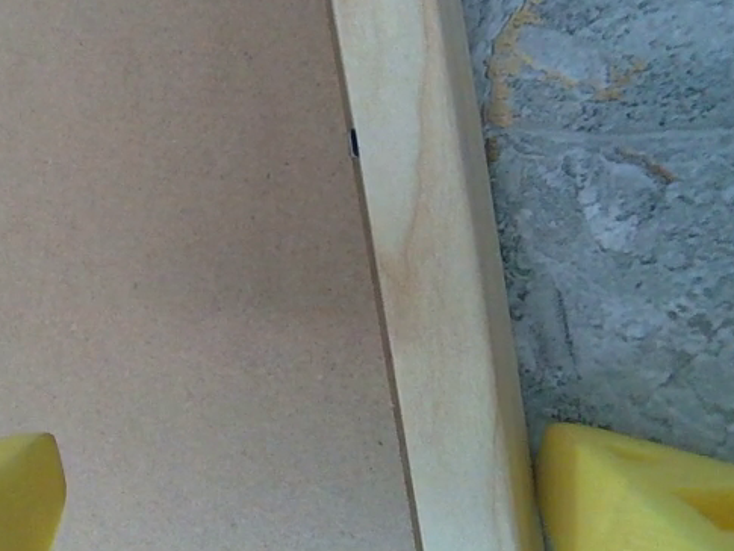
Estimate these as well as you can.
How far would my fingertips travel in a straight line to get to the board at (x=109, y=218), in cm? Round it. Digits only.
9

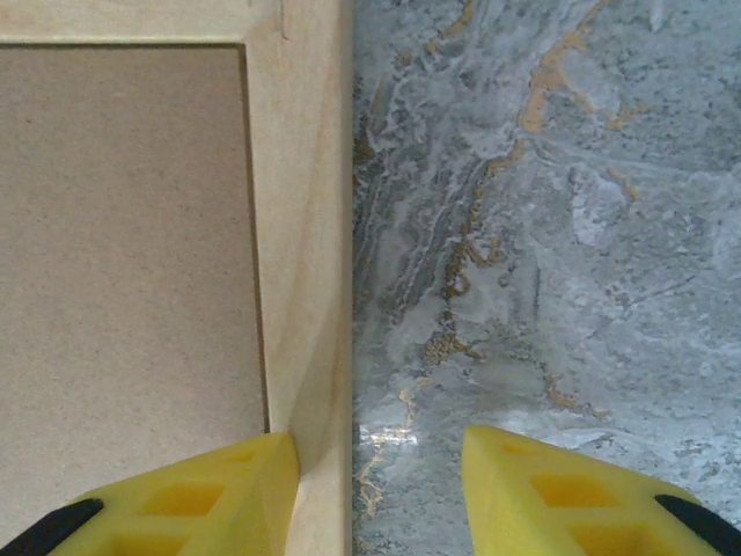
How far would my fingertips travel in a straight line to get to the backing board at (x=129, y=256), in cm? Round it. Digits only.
6

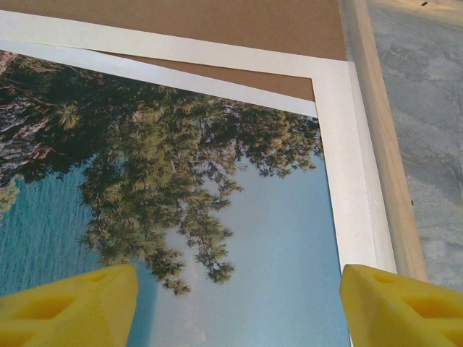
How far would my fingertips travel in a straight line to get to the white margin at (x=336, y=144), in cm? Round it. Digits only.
18

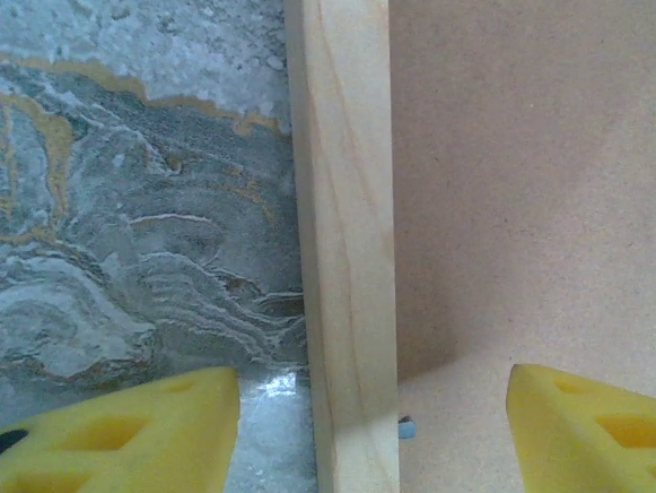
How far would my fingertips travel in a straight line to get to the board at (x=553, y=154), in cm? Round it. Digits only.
7

